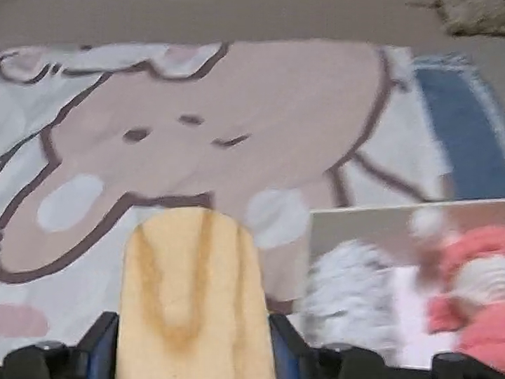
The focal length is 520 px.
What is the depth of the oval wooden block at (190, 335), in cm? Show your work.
Physical span: about 3.6 cm
Edge pixels: (117, 340), (269, 330)
Span in pixels = sqrt((269 - 117)^2 + (340 - 330)^2) = 152 px
Distance from the camera = focal length * physical span / span in pixels = 520 * 3.6 / 152 = 12.3 cm
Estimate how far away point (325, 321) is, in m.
0.26
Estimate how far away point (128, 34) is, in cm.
66.9
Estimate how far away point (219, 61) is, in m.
0.54
